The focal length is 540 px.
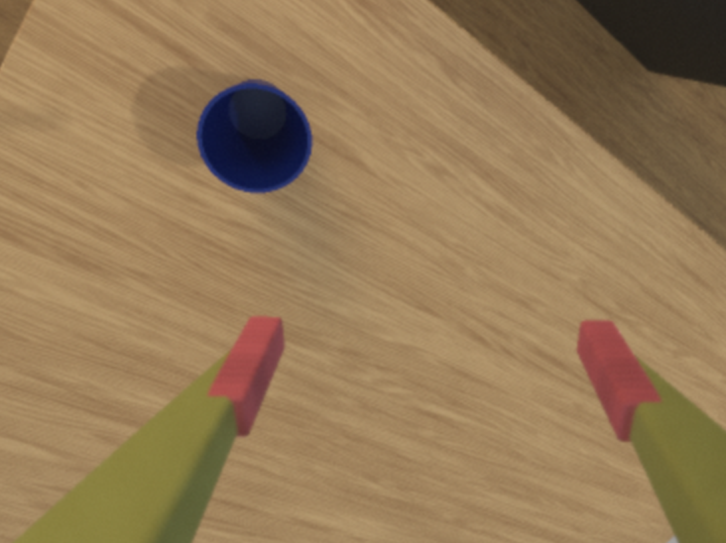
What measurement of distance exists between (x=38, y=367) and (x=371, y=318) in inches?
11.85

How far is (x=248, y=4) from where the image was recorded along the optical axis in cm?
40.6

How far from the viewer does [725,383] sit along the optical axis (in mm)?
690

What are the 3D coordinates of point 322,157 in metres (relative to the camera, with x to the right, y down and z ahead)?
(-0.034, -0.099, 0.468)

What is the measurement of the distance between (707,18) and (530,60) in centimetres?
45.4

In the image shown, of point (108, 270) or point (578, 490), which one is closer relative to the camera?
point (108, 270)

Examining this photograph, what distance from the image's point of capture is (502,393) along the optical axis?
0.628 meters

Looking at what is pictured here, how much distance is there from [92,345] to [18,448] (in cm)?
13.4

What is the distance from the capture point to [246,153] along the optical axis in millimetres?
417

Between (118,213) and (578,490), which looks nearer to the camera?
(118,213)

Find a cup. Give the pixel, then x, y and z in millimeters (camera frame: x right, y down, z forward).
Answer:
(254,137), at (-87, -110, 448)

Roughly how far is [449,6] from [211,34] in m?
0.979

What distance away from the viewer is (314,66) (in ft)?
1.419

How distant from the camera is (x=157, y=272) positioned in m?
0.493

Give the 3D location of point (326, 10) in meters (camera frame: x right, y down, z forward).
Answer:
(-0.028, -0.203, 0.415)

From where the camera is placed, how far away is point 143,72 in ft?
1.371

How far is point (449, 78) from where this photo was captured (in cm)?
45.2
